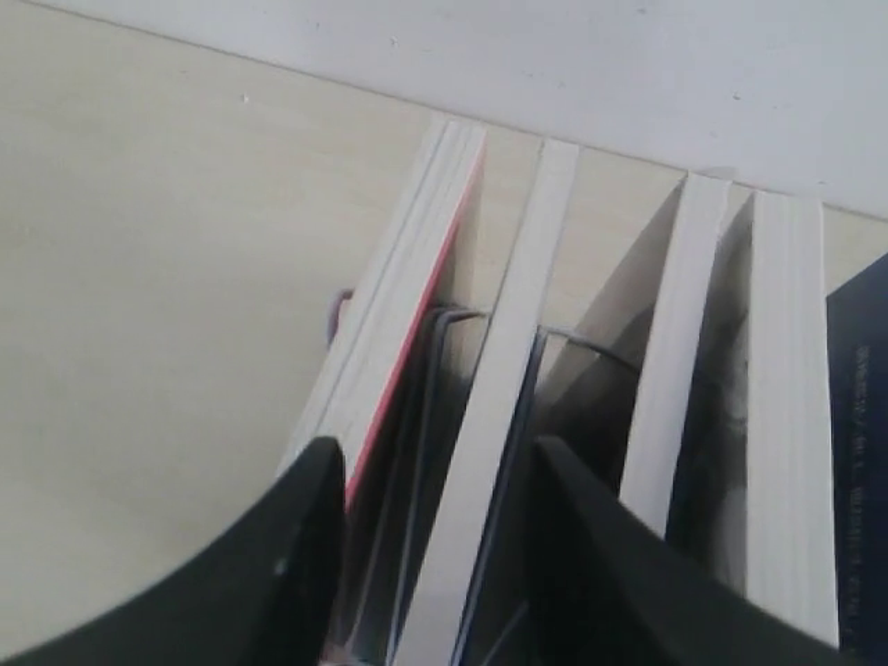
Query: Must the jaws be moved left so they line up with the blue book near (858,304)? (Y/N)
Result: N.
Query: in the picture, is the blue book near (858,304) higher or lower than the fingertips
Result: The blue book near (858,304) is higher in the picture.
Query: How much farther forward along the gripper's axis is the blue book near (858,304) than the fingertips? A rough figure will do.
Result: Estimated 0.09 m.
